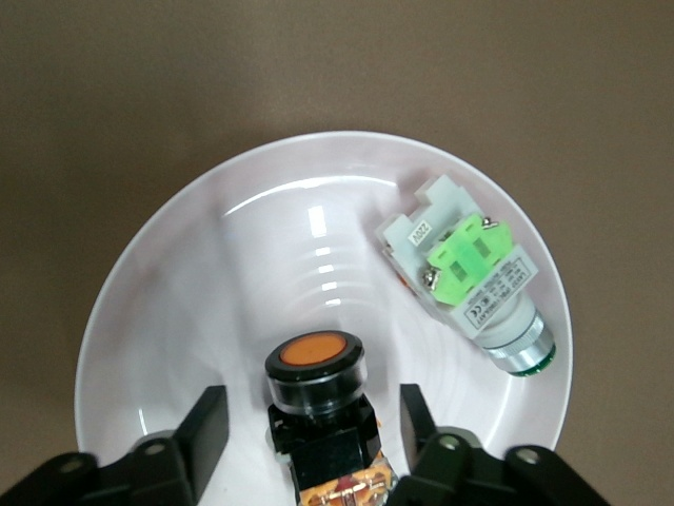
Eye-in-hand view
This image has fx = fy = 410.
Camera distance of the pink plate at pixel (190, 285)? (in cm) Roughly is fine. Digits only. 14
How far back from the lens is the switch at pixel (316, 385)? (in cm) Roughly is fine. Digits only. 13
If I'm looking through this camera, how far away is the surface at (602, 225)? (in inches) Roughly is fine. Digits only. 7
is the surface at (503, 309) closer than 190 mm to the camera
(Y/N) Y
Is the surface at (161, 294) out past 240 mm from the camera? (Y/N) N
